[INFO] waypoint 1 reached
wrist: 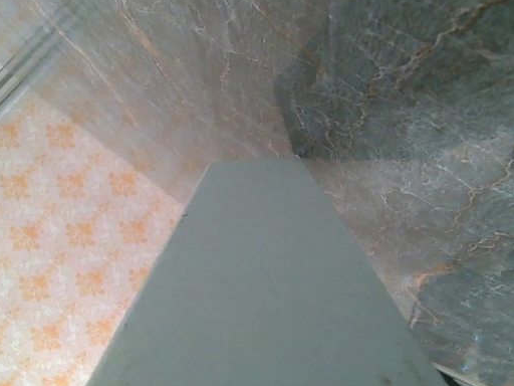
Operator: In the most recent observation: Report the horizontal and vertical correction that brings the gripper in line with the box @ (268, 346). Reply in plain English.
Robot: The horizontal and vertical correction to target the box @ (268, 346) is 1 mm left and 28 mm up.
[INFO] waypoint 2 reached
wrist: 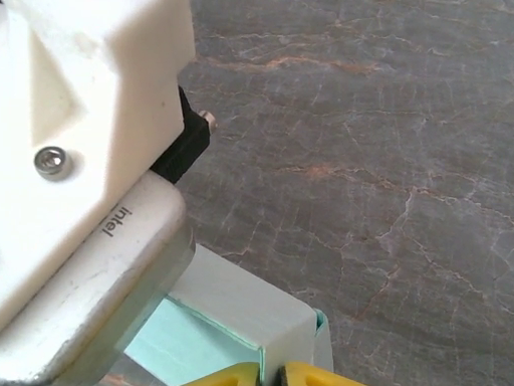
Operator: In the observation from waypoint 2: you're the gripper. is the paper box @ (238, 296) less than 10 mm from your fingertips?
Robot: no
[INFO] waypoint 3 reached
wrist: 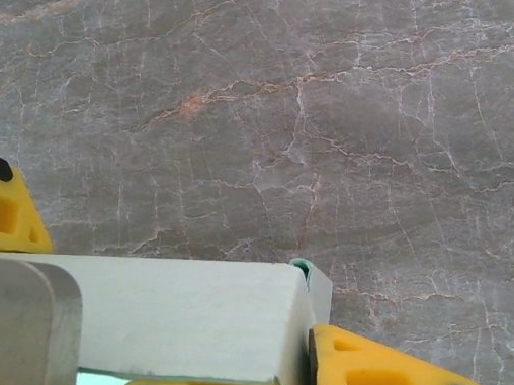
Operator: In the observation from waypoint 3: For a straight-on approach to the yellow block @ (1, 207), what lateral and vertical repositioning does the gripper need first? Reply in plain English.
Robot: To face the yellow block @ (1, 207) head-on, the hand should translate 92 mm left and 16 mm up.
